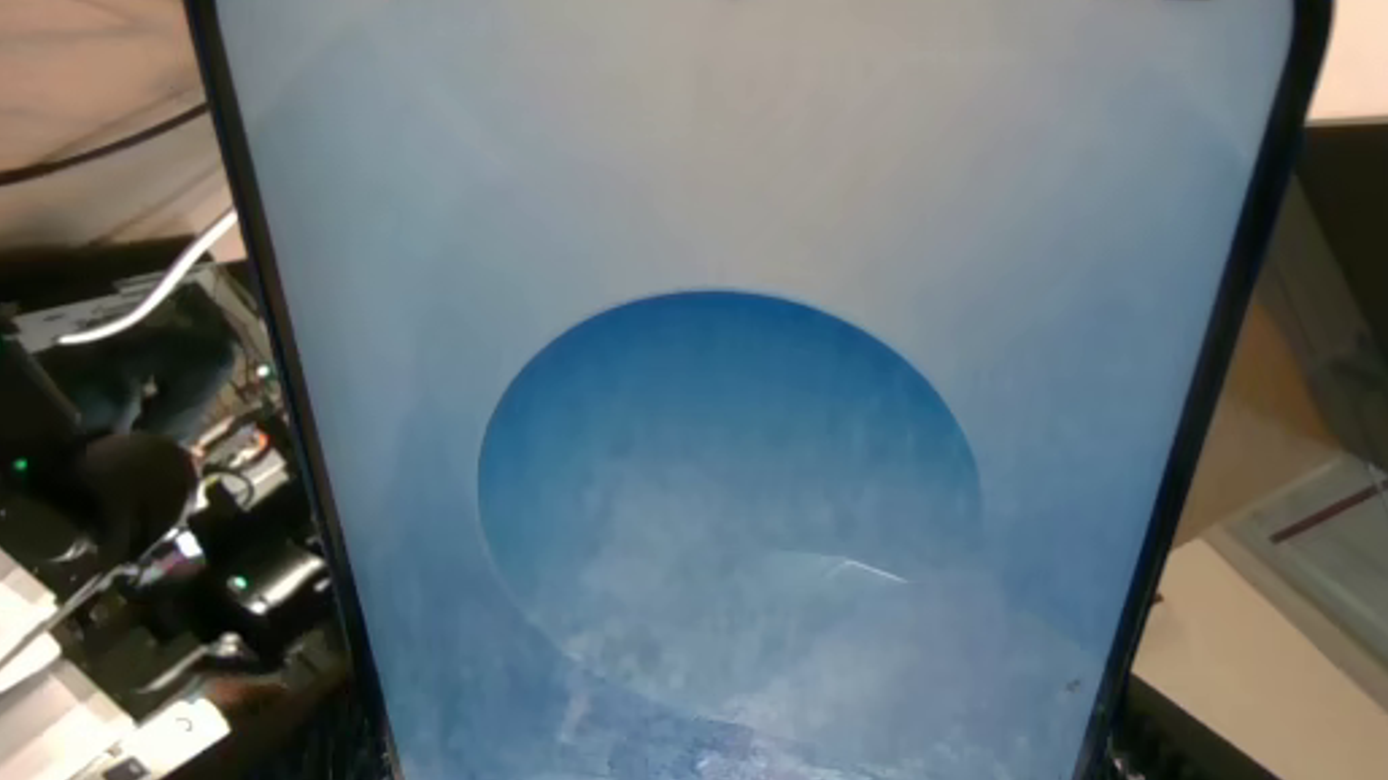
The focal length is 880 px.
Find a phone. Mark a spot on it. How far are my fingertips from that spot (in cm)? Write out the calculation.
Where the fingertips would meet: at (732, 714), depth ~ 9.5 cm
Phone: at (754, 209), depth ~ 6.5 cm
Ahead = object depth - fingertip depth = 6.5 - 9.5 = -3.0 cm
Right of the fingertips ~ 0.2 cm
Down from the fingertips ~ -4.8 cm
Straight-line distance = sqrt(ahead**2 + right**2 + down**2) = sqrt((-3.0)**2 + 0.2**2 + (-4.8)**2) = 5.7 cm
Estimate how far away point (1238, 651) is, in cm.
274.5
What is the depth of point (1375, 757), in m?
2.390
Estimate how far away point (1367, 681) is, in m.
2.508
